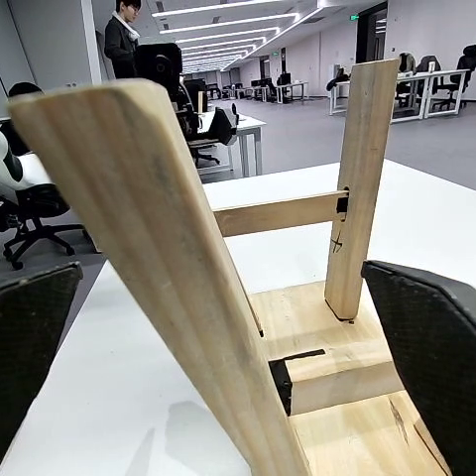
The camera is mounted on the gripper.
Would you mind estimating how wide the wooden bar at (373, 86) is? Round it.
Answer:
about 0.03 m
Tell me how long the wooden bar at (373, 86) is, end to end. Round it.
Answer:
about 0.22 m
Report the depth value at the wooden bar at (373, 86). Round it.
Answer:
about 0.21 m
